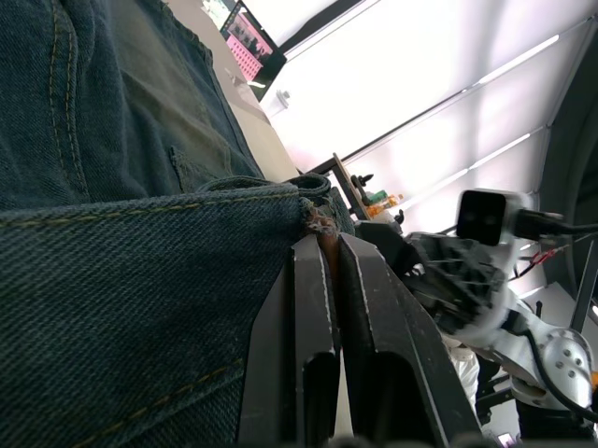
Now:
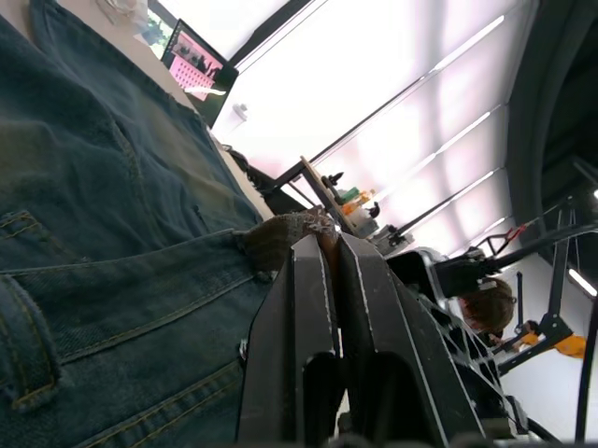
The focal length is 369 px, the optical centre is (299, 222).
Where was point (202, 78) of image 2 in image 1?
[251, 61]
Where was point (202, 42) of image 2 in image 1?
[257, 25]
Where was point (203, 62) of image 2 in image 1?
[255, 44]
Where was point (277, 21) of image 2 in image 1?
[330, 15]
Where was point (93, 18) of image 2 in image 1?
out of view
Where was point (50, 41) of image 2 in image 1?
out of view
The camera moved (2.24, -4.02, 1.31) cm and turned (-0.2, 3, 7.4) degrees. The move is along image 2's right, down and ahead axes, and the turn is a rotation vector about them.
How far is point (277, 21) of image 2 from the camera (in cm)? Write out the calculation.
Same point in image 1: (330, 15)
Lens distortion: small
Corrected for the turn = (330, 15) rotated by (0.2, -3, -7.4) degrees = (284, 13)
Disparity in y = 13 - 21 = -8 px, too small to triangulate
Depth ~ 137.9 cm
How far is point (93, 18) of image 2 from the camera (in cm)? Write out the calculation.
Same point in image 1: out of view, so can't triangulate
Depth ~ 49.3 cm
